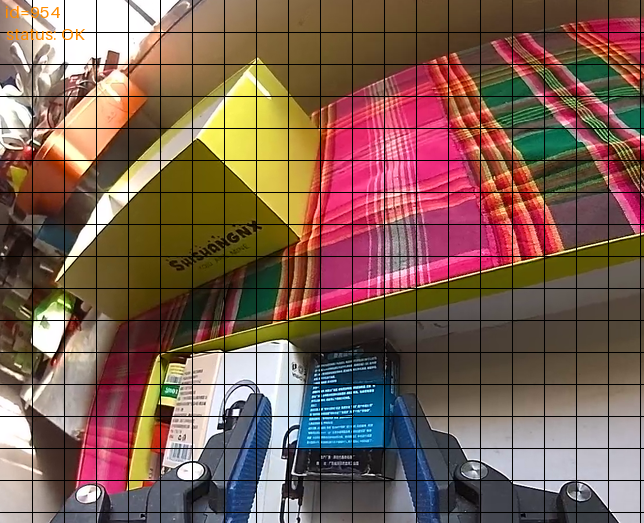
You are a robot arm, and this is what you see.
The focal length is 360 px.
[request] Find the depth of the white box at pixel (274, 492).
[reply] 4.3 inches.
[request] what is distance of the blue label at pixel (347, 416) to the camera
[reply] 4.7 inches.
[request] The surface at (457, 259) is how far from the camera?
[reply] 6.2 inches.
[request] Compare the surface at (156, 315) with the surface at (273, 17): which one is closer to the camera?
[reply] The surface at (156, 315).
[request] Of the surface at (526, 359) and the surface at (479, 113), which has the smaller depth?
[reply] The surface at (526, 359).
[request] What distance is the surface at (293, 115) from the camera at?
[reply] 11.3 inches.
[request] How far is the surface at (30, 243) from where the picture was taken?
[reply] 27.8 inches.
